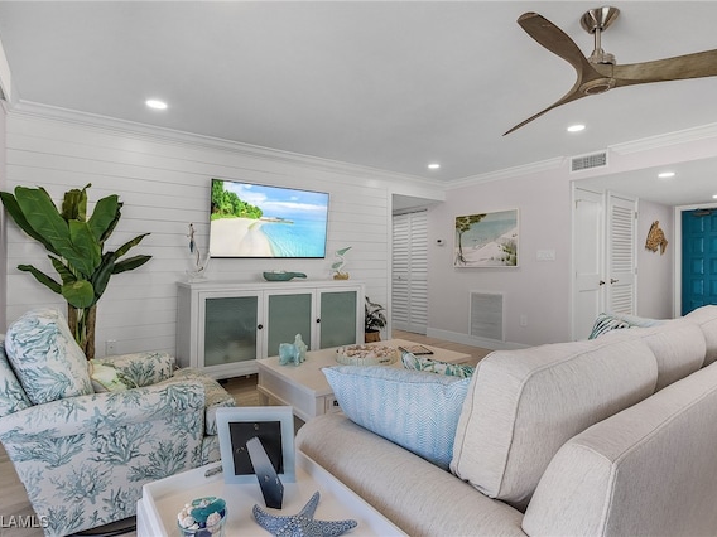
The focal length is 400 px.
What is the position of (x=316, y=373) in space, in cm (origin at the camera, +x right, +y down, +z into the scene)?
(-26, 65, 248)

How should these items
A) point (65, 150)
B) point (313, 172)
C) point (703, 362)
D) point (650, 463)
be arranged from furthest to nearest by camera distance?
1. point (313, 172)
2. point (65, 150)
3. point (703, 362)
4. point (650, 463)

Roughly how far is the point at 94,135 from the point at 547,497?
3.90 m

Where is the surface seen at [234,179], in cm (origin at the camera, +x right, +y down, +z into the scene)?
(-124, -89, 401)

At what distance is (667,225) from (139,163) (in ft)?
24.6

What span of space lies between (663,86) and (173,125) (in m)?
3.67

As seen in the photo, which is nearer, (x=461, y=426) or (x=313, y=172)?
(x=461, y=426)

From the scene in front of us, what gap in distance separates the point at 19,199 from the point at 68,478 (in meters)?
1.92

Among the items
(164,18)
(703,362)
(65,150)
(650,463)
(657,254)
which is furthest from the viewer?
(657,254)

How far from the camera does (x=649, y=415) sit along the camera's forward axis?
35.1 inches

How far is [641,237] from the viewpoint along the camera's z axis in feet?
18.9

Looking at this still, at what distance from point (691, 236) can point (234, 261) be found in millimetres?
7066

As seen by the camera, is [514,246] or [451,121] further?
[514,246]

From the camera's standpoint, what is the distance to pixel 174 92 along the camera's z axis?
2.79 m

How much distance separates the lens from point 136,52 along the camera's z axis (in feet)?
7.46

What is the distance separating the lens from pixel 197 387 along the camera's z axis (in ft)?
5.63

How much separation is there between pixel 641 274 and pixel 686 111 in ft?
11.5

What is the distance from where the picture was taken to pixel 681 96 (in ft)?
8.88

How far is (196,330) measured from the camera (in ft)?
11.2

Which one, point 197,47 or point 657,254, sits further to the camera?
point 657,254

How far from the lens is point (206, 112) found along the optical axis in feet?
10.3

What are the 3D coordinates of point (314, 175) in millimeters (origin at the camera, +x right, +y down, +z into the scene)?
(-490, -1048, 4534)

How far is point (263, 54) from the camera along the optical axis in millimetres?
2265
